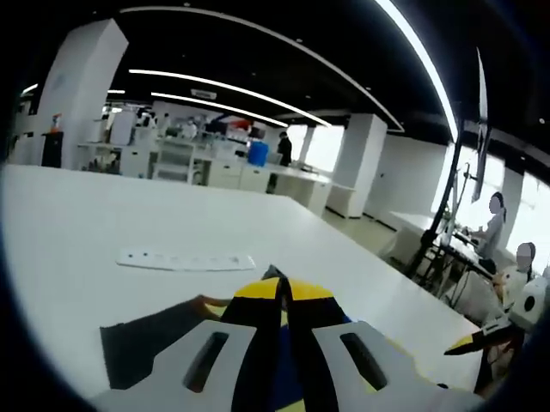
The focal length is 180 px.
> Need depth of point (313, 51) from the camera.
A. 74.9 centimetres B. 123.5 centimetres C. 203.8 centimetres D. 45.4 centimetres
C
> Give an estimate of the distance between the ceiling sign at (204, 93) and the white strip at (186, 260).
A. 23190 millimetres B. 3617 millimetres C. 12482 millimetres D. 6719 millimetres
D
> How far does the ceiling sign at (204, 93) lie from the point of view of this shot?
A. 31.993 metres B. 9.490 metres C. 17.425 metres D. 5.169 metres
D
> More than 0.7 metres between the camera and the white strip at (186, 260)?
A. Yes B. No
B
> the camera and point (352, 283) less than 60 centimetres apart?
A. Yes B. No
A
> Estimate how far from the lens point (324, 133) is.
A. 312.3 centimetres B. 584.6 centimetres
B
